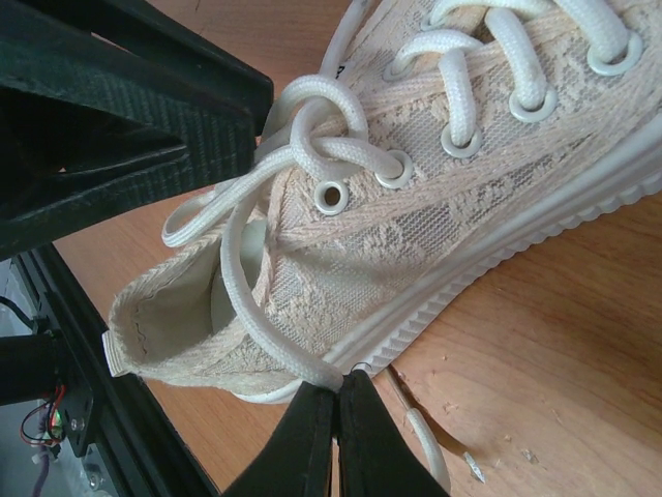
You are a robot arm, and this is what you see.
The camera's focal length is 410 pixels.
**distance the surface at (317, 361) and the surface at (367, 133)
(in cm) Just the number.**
5.1

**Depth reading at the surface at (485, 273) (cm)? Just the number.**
14.0

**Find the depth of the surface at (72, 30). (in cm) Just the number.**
7.9

